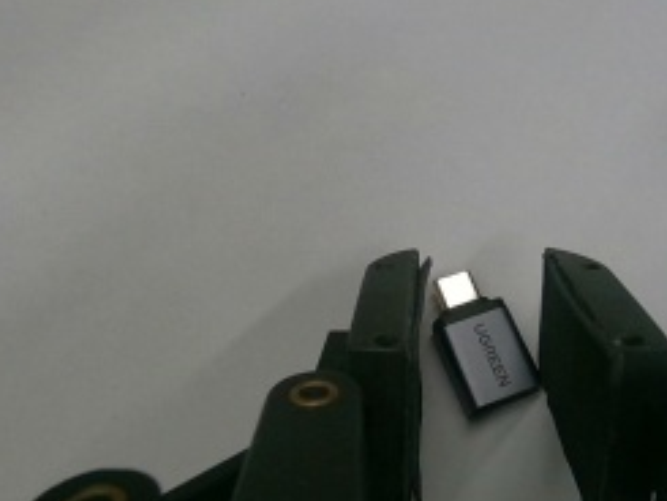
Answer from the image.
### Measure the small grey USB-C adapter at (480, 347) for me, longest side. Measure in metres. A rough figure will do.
0.03 m

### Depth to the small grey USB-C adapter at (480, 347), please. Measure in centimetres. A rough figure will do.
11 cm

